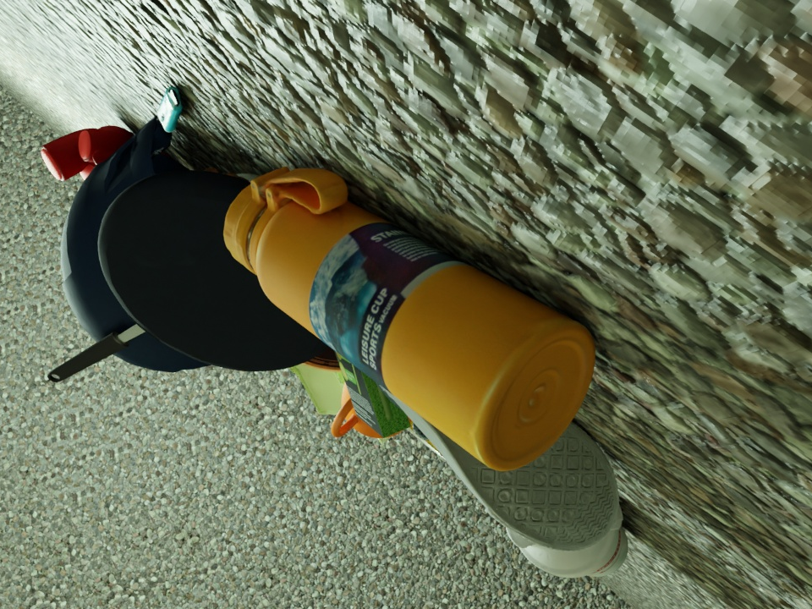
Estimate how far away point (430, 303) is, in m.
0.38
